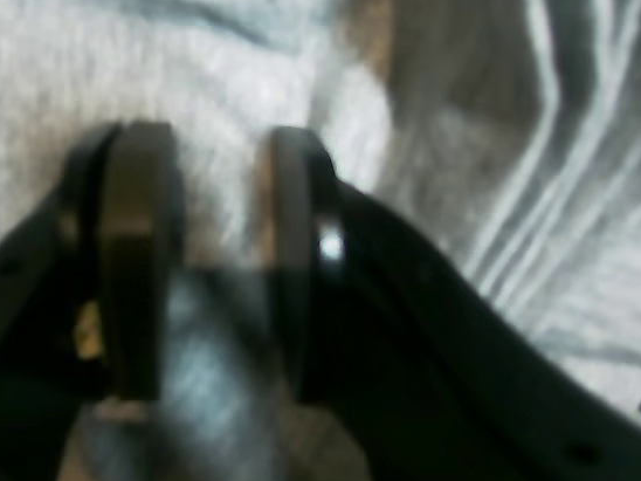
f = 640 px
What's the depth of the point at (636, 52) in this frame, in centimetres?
9.7 centimetres
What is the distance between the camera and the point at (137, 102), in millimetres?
103 millimetres
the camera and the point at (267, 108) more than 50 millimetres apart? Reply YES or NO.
YES
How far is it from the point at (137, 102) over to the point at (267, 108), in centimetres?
2.2 centimetres
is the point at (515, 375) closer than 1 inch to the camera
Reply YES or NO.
NO
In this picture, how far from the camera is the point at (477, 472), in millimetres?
66 millimetres
